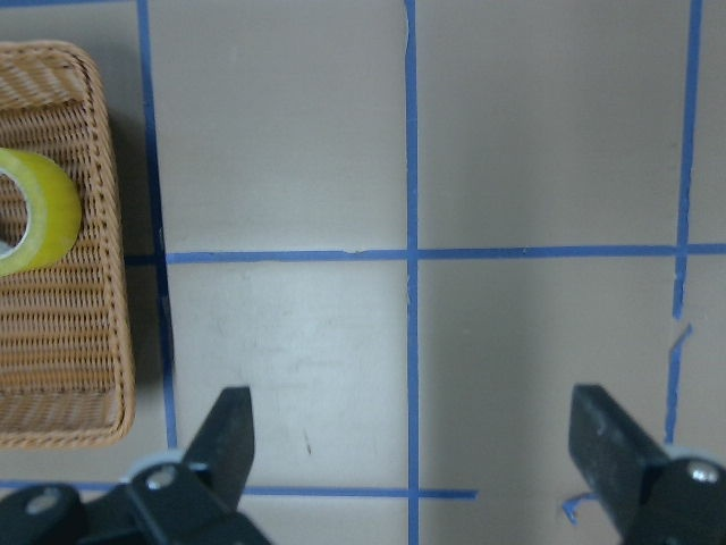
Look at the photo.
> What is the lateral distance, with direction, from the gripper tips to the tape seen at (49, 192), in inches? A rough figure will do. Say it as you would aloud.
Left by twelve inches
> From the fingertips, how far forward (along the gripper axis) is the tape seen at (49, 192), in inches? A rough figure will do. Say it as you would aloud.
Twelve inches
